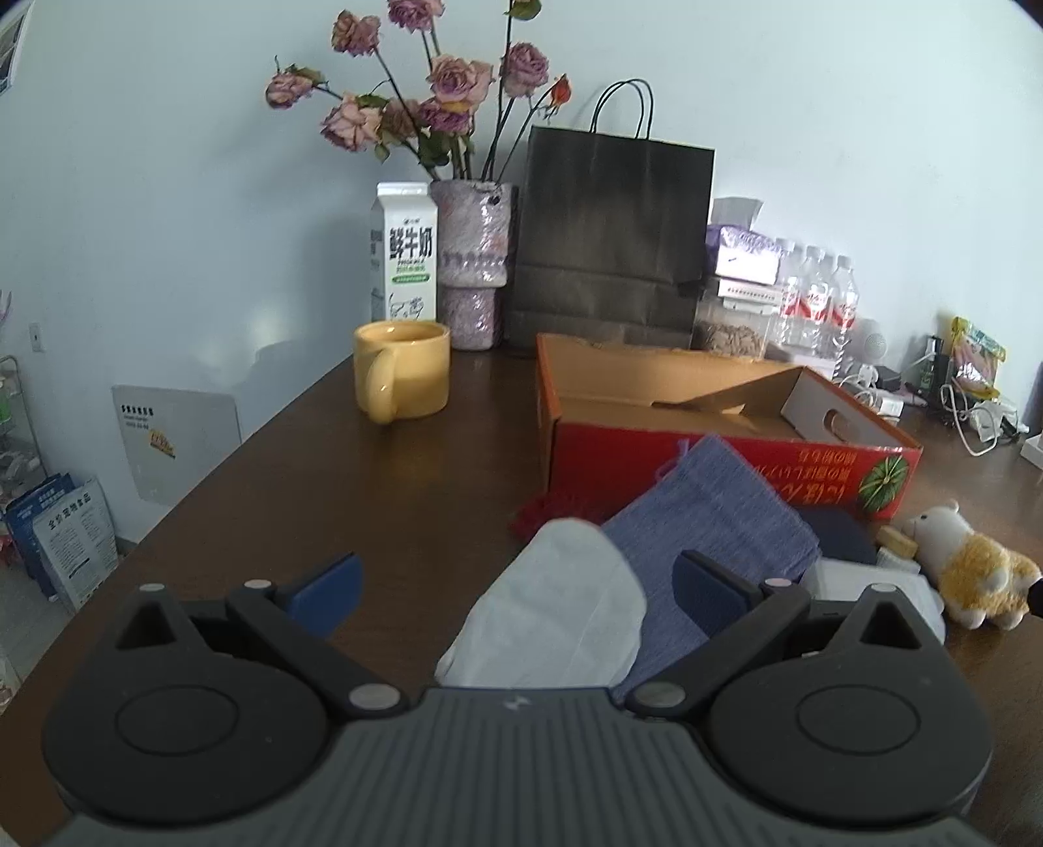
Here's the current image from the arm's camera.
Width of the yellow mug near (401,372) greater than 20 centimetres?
no
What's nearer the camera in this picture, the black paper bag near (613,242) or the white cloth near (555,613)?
The white cloth, by the look of it.
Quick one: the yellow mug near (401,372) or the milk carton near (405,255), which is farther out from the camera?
The farther one is the milk carton.
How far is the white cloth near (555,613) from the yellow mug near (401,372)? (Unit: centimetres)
Straight line: 28.6 centimetres.
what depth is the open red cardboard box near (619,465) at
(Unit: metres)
About 0.310 metres.
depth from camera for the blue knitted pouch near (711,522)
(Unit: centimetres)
Looks like 21.7 centimetres.
